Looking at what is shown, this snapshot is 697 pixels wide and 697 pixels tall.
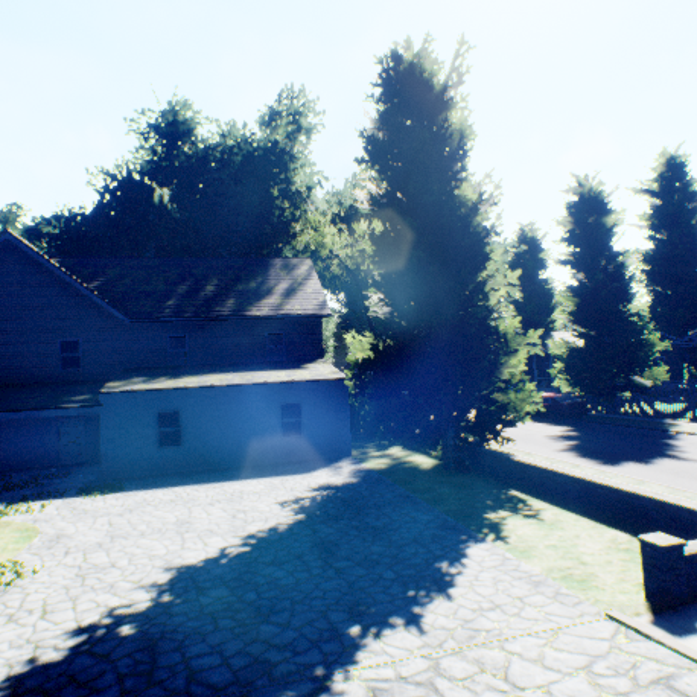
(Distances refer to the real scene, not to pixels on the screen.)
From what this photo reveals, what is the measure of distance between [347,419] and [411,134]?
465 inches

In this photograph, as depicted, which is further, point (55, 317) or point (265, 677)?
point (55, 317)

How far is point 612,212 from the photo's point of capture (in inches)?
1255

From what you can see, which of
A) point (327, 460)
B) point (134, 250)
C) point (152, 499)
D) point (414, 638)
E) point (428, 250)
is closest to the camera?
point (414, 638)

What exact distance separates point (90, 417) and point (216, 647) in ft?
65.5

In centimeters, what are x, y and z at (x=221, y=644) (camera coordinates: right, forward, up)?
(-180, 688, -416)

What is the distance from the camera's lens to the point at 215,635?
7.13 metres

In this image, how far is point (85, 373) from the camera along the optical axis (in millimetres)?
23636

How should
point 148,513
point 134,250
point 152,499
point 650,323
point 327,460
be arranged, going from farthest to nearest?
point 650,323 → point 134,250 → point 327,460 → point 152,499 → point 148,513

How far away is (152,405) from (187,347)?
5733mm

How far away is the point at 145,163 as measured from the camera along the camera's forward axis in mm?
44376

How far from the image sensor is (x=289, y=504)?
14076 millimetres

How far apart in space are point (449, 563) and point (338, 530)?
3.12m

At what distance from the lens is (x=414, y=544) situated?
10.5m

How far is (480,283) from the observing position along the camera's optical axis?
17.6m

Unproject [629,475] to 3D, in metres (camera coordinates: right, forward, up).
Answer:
(8.83, 15.62, -3.98)

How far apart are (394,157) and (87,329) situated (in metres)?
17.0

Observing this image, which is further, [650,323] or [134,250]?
[650,323]

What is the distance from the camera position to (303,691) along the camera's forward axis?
577 centimetres

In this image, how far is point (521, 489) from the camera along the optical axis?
47.4 feet

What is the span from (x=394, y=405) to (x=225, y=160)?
33886mm

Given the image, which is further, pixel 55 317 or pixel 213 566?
pixel 55 317

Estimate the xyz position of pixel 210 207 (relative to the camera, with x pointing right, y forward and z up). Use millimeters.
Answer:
(-10338, 36066, 10585)
